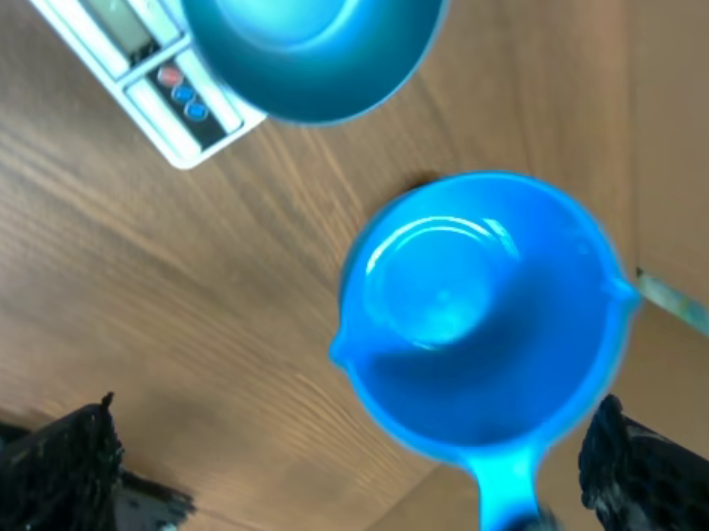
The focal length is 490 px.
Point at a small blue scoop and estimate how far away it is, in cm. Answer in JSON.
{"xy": [488, 297], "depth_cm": 17.4}
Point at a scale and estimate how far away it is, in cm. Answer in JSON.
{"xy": [121, 26], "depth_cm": 30.1}
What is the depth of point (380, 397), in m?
0.150
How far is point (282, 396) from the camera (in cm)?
58.2
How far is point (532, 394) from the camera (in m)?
0.157
